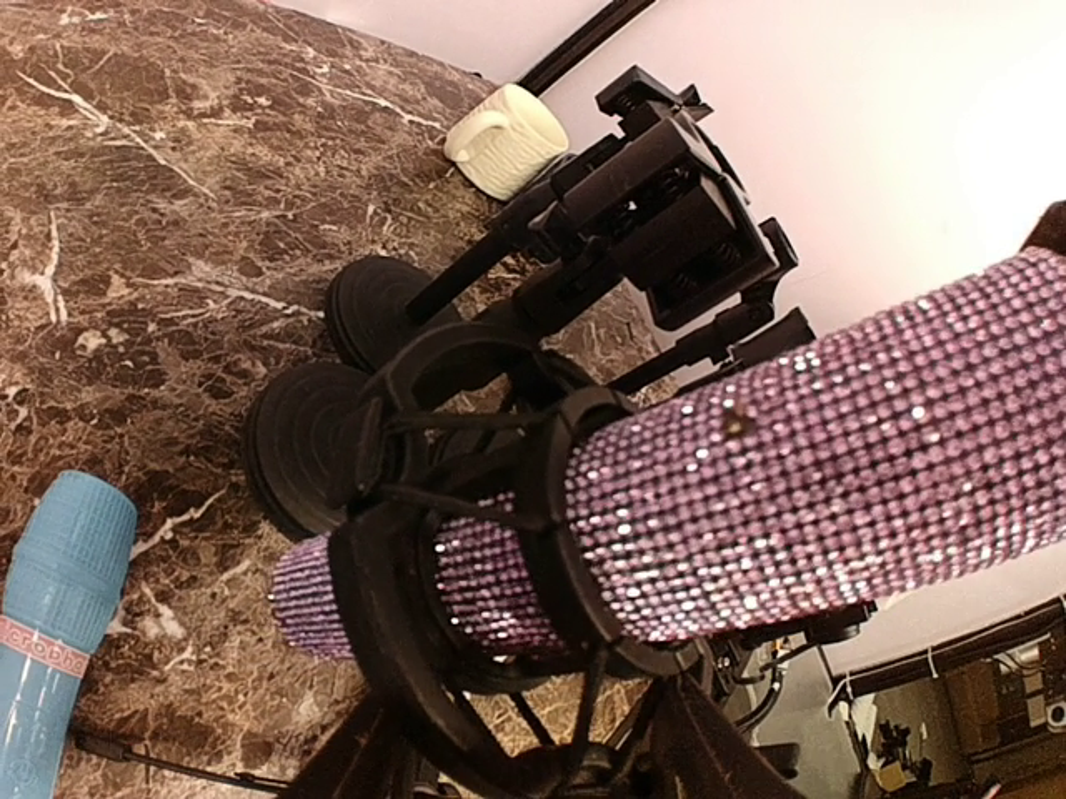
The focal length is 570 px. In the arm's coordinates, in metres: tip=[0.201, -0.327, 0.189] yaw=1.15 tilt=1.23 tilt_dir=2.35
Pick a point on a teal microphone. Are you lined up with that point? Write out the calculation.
Teal microphone: at (72, 550)
Where the gripper would land if lowered straight down: (532, 704)
Offset right in the picture ≈ -0.082 m
Offset up in the picture ≈ 0.038 m
Picture right, in the arm's axes = (cos(yaw), sin(yaw)) = (cos(1.15), sin(1.15)) = (0.408, 0.913)
Picture up, in the arm's axes = (-sin(yaw), cos(yaw)) = (-0.913, 0.408)
Move = offset right · picture right + offset up · picture up = -0.082 · (0.408, 0.913) + 0.038 · (-0.913, 0.408) = (-0.068, -0.059) m
Target = tip + move = (0.201, -0.327) + (-0.068, -0.059) = (0.133, -0.386) m
Length of the move = √((-0.068)² + (-0.059)²) = 0.090 m
Lined up (within 0.02 m)? 0.090 ≥ 0.02, so no
